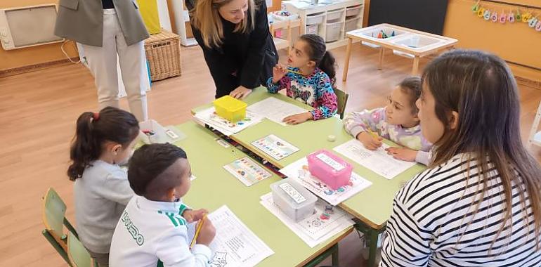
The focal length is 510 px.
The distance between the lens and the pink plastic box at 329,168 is 1.78 m.
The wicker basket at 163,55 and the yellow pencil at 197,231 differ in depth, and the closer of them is the yellow pencil.
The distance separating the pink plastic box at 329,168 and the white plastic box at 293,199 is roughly 0.18 m.
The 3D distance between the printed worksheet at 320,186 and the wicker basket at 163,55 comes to 3.02 m.
